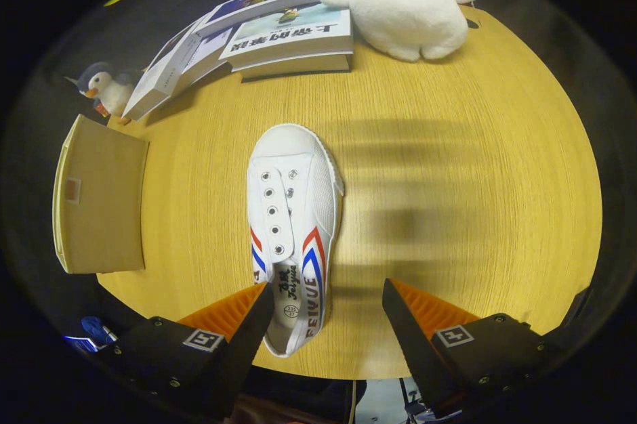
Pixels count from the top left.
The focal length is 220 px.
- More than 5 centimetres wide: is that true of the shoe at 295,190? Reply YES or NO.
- YES
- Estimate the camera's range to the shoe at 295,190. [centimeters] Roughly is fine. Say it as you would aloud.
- eighteen centimetres
